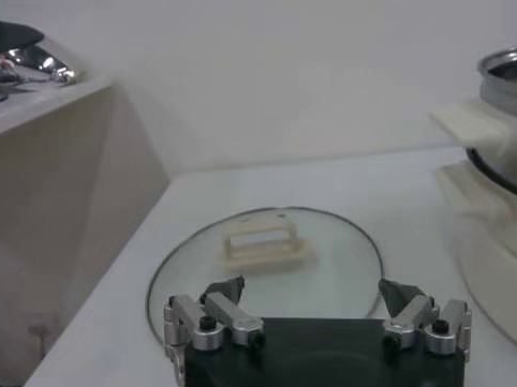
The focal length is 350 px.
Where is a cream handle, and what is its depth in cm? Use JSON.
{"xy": [474, 202], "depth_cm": 27.5}
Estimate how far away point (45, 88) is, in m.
0.54
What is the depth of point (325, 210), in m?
0.54
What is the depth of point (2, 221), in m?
0.78
